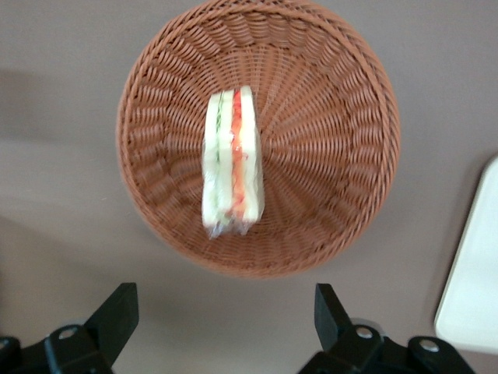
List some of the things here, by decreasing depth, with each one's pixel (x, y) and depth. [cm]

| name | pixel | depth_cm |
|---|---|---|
| white plastic tray | [467, 317] | 39.9 |
| brown wicker basket | [327, 112] | 33.6 |
| wrapped sandwich | [233, 198] | 26.3 |

